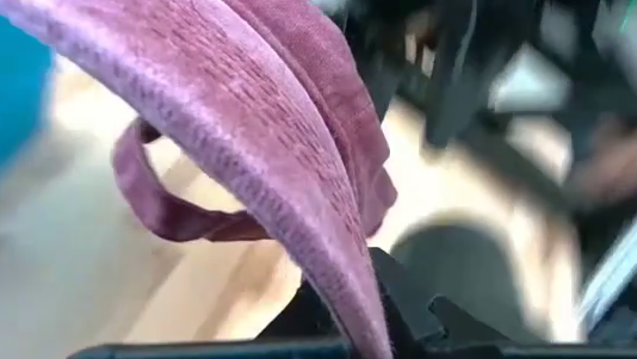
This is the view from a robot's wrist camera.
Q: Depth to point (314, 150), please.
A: ~78 millimetres
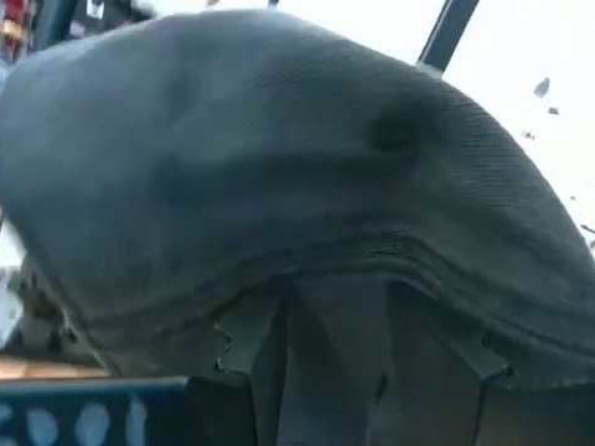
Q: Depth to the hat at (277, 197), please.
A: ~96 millimetres
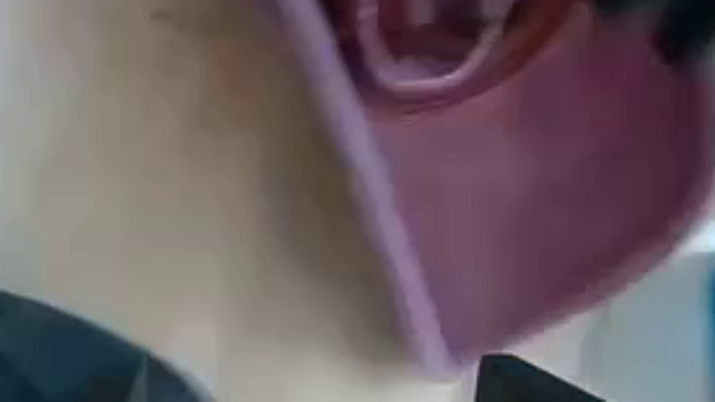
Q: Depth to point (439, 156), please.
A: ~256 millimetres
